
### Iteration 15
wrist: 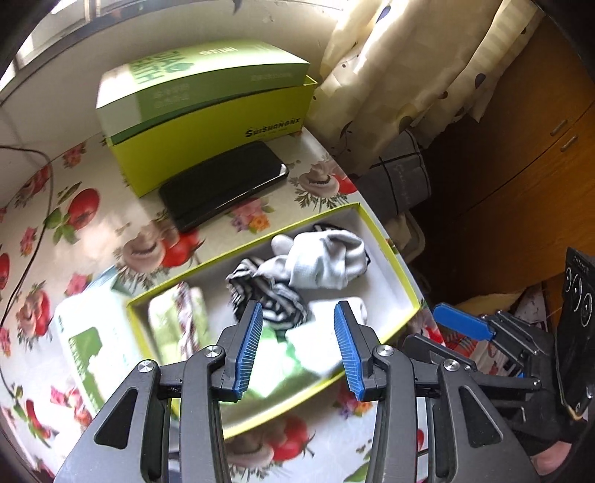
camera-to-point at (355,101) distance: 292 millimeters

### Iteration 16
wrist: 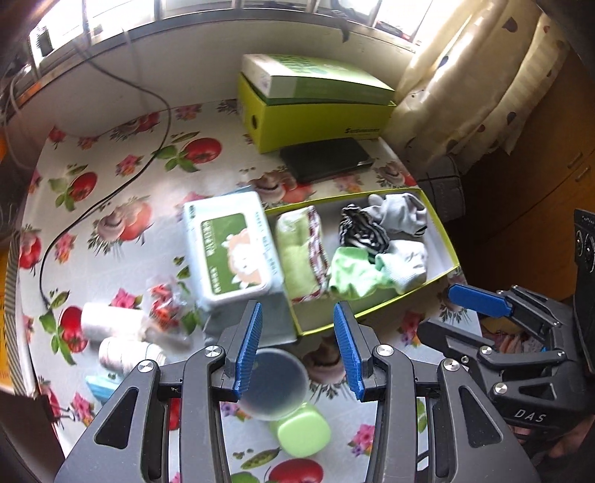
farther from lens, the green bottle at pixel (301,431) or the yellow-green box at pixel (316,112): the yellow-green box

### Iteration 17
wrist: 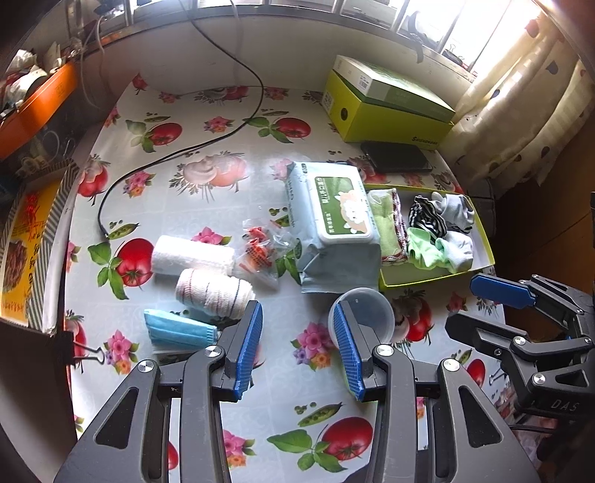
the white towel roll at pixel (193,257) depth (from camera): 240 millimeters

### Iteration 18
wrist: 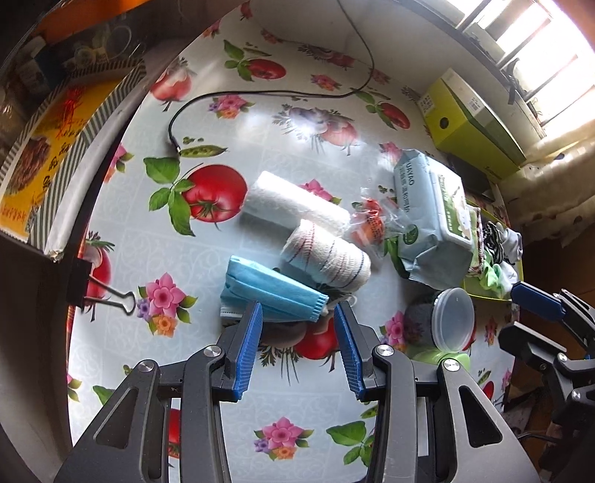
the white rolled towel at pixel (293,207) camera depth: 209 millimeters
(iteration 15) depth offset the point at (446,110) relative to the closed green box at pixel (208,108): 294 millimeters
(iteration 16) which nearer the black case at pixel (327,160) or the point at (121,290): the point at (121,290)
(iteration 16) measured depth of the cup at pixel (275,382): 178 millimeters
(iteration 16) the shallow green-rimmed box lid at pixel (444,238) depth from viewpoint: 324 millimeters
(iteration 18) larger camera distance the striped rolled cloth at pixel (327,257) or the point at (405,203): the point at (405,203)
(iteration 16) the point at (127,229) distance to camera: 260 millimeters
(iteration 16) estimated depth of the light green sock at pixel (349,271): 269 millimeters
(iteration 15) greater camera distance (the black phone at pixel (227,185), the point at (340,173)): the point at (340,173)
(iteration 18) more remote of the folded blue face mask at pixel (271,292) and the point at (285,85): the point at (285,85)
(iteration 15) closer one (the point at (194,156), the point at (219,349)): the point at (219,349)
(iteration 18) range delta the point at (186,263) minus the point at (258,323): 83 millimeters
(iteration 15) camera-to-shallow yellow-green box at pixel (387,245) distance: 258 millimeters
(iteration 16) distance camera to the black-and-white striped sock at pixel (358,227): 296 millimeters
